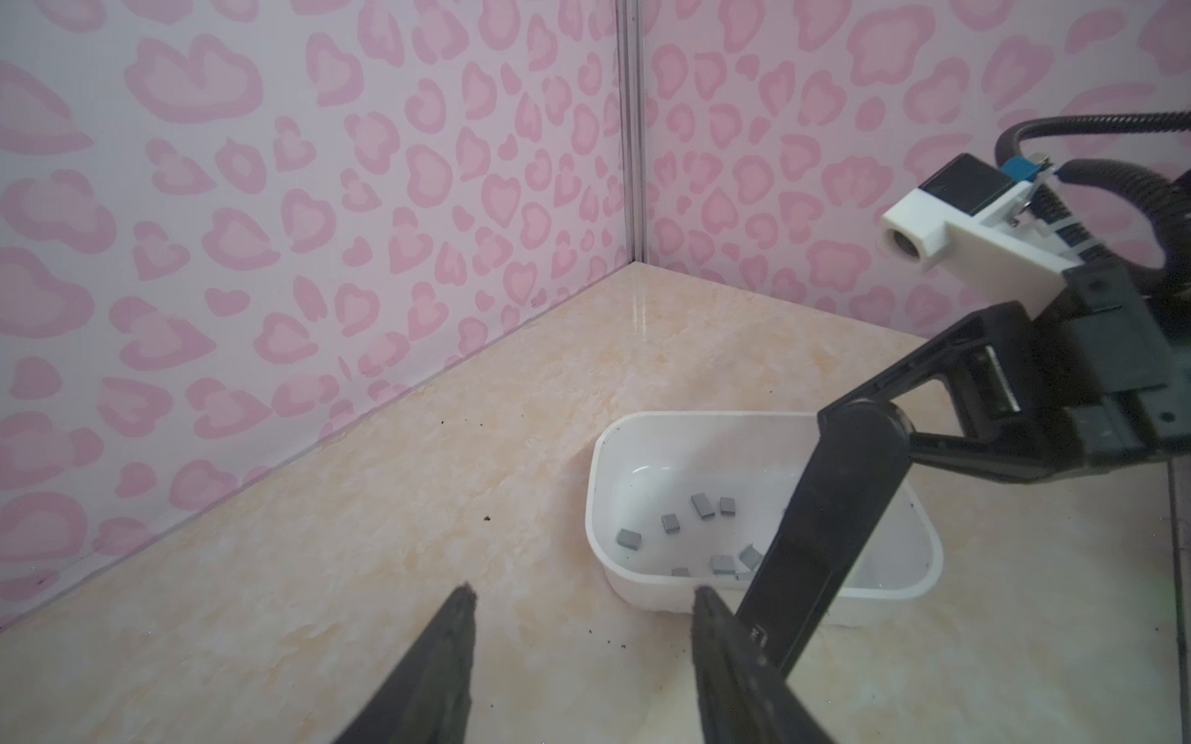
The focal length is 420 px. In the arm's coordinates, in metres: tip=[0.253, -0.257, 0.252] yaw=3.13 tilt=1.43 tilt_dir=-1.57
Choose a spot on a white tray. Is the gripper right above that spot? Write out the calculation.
White tray: pixel (709, 418)
Going straight down, the gripper lands: below the picture
Error right in the picture ≈ 0.109 m
Error up in the picture ≈ 0.255 m
Picture right, in the arm's axes = (cos(yaw), sin(yaw)) = (cos(3.13), sin(3.13)) = (-1.000, 0.012)
Picture up, in the arm's axes = (-sin(yaw), cos(yaw)) = (-0.012, -1.000)
Move = error right × picture right + error up × picture up = 0.109 × (-1.000, 0.012) + 0.255 × (-0.012, -1.000) = (-0.112, -0.254) m
Goal = tip + move = (0.253, -0.257) + (-0.112, -0.254) = (0.141, -0.511) m
Length of the move = √((-0.112)² + (-0.254)²) = 0.278 m
Lined up (within 0.02 m)? 0.278 ≥ 0.02, so no
